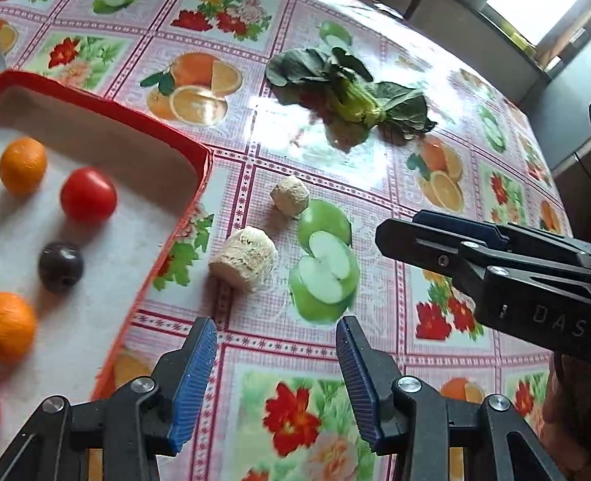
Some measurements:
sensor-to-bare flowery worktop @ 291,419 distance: 15.7cm
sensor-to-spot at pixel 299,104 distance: 26.1cm
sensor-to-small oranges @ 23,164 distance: 12.6cm
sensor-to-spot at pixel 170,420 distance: 6.5cm
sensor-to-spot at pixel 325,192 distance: 23.3cm
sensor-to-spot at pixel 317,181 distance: 23.5cm
